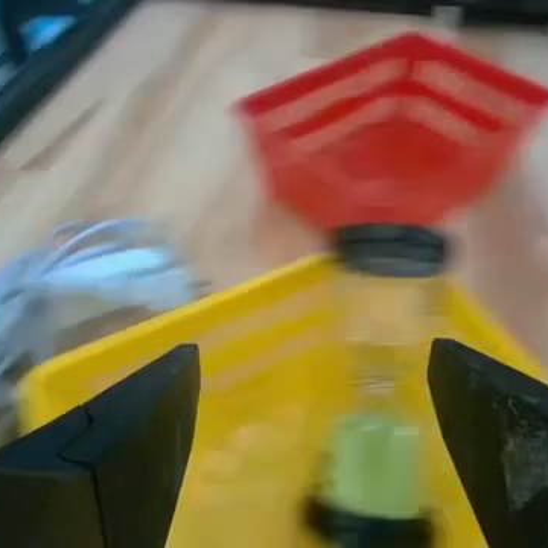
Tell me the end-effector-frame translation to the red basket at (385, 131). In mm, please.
right by 66, up by 34, forward by 264
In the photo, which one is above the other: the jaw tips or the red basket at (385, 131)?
the red basket at (385, 131)
